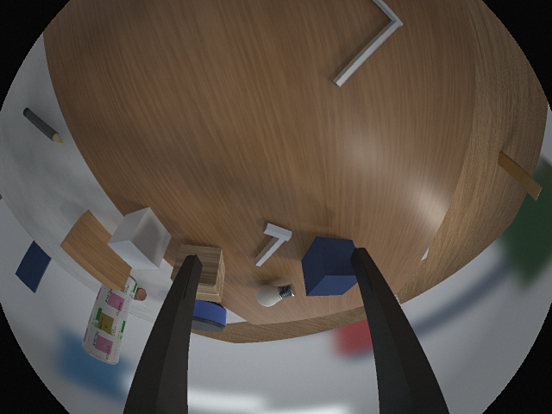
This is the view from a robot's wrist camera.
For the fingers to line up with the bulb, the hand should shift 0.002 m to the left.
Projected onto the approach axis, the distance from the fingertips to point 391,237 comes to 0.025 m.
The left-right offset of the block at 96,252 with respect to the end effector is 0.171 m to the left.
